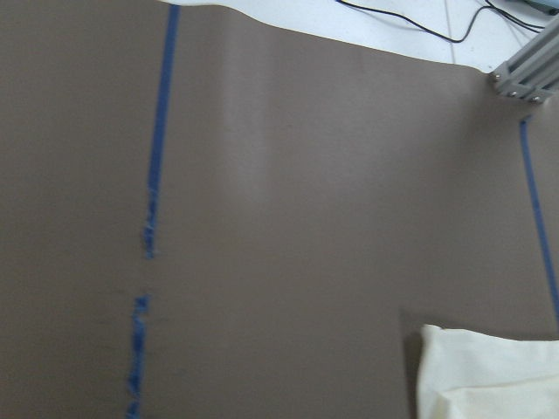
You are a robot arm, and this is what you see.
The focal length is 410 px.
Work out how far the point at [373, 291] is from the camera's viewpoint. Measure in inches.
About 14.3 in from the camera.
How far off is the point at [407, 99] from whoever took this picture, in inches?
17.5 in from the camera.
Using depth, how far is the point at [265, 214] from the point at [456, 175], in inches?
I get 8.4 in.
